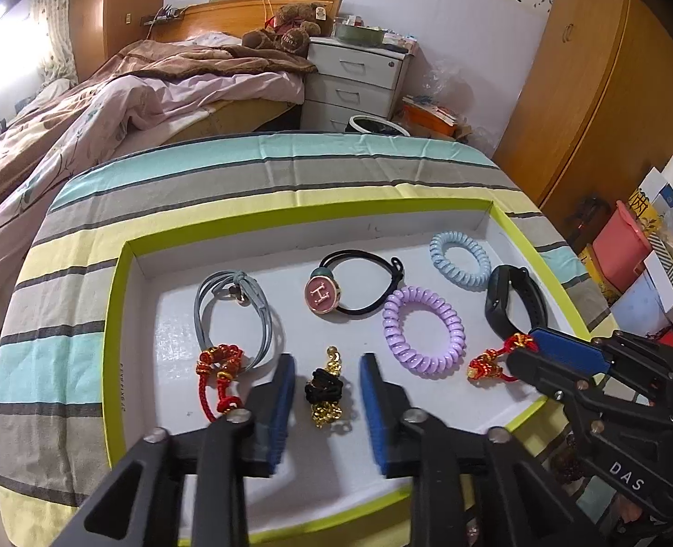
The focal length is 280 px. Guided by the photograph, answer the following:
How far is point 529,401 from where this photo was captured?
13.4cm

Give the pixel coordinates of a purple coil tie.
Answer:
(423,326)

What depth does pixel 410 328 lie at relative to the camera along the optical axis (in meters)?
0.159

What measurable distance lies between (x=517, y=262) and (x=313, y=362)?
7.25 inches

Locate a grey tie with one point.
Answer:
(237,316)

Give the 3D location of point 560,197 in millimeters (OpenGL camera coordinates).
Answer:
(744, 264, -699)

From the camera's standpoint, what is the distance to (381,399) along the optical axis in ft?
0.287

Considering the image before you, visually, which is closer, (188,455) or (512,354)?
(188,455)

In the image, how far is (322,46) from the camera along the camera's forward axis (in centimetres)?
88.7

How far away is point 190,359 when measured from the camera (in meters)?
0.126

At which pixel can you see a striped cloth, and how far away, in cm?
[250,169], 24.0 cm

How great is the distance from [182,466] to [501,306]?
0.613ft

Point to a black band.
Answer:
(513, 300)

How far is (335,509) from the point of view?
0.092m

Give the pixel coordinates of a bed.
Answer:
[80,118]

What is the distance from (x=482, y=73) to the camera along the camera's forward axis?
1.079 m

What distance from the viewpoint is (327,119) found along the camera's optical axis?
1149mm

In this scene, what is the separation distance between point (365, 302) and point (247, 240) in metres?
0.080

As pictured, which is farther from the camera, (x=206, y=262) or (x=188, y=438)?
(x=206, y=262)

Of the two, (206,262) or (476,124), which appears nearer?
(206,262)

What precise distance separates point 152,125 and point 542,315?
82.8 centimetres

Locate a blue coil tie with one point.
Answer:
(460, 261)

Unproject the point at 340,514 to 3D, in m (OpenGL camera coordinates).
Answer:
(0.002, -0.082, -0.071)
